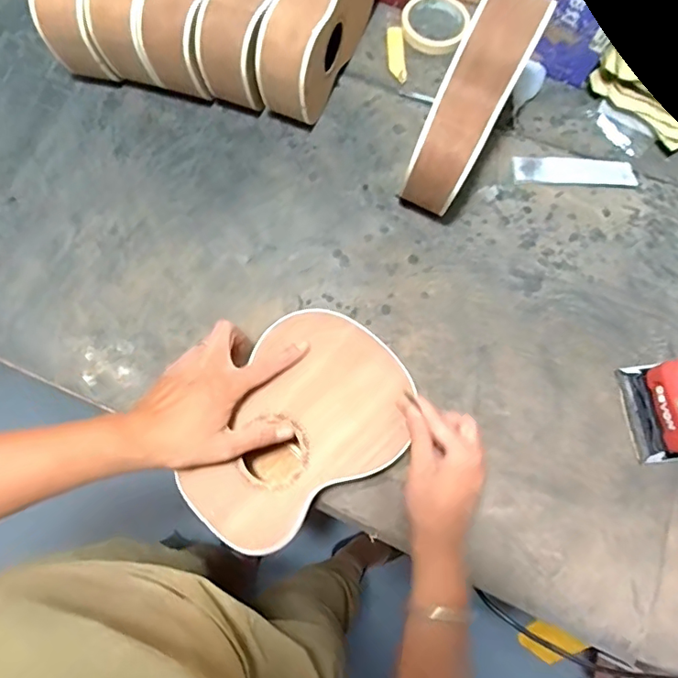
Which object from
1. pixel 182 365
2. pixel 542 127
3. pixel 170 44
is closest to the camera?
pixel 182 365

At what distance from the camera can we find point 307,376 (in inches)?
19.81

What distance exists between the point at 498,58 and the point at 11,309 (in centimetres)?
58.9

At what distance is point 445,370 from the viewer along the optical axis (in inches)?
23.09

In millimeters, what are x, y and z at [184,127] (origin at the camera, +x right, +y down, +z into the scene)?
(-200, -274, 659)

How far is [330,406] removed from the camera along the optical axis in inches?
19.57

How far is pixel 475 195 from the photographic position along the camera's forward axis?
64.5 cm

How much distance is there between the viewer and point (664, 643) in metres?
0.506

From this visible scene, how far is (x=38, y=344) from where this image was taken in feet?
1.871

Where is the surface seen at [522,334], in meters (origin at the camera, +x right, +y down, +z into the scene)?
(0.216, -0.005, 0.598)

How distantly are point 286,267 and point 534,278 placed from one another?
0.302m

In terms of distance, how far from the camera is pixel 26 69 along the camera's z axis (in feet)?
2.238

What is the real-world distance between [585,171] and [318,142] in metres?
0.344

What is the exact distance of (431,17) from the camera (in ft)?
2.352

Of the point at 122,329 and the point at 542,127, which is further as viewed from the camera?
the point at 542,127

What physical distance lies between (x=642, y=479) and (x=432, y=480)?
0.269 m

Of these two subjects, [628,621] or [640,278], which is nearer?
[628,621]

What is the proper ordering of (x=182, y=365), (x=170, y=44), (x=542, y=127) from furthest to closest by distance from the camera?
(x=542, y=127) → (x=170, y=44) → (x=182, y=365)

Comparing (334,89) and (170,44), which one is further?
(334,89)

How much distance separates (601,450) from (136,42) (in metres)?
0.687

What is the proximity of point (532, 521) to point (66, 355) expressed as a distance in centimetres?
53.9

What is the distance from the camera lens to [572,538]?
53.7 centimetres

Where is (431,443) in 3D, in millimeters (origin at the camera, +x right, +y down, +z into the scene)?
(84, 96, 464)
